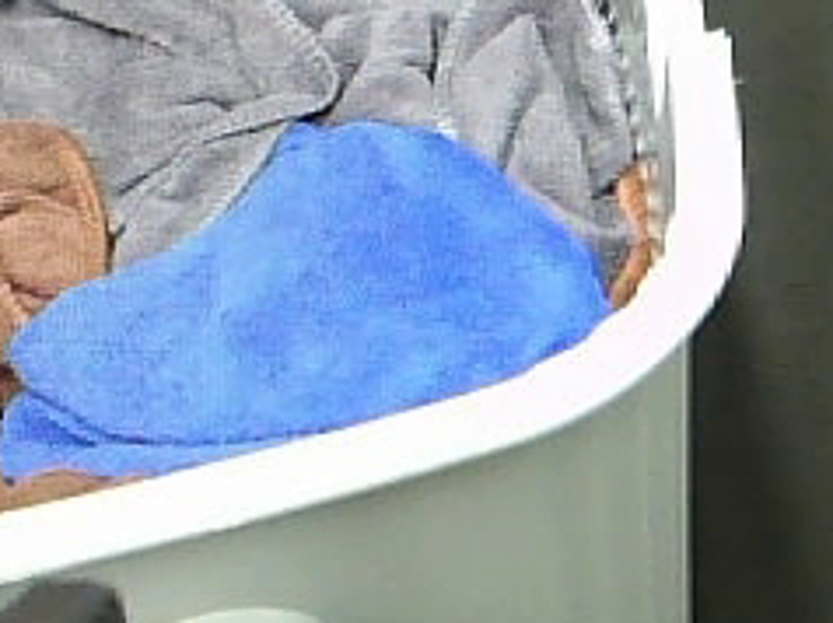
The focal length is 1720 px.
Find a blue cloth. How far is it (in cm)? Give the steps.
Pixel: (386, 274)
Edge pixels: (13, 363), (548, 210)
Span in the image = sqrt((548 - 13)^2 + (363 - 210)^2) = 556 px
Physical span ≈ 13.7 cm
Depth = focal length * physical span / span in the image = 1720 * 13.7 / 556 = 42.4 cm
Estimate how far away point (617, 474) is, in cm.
25.4
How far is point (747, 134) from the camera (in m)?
0.532
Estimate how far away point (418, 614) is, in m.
0.259
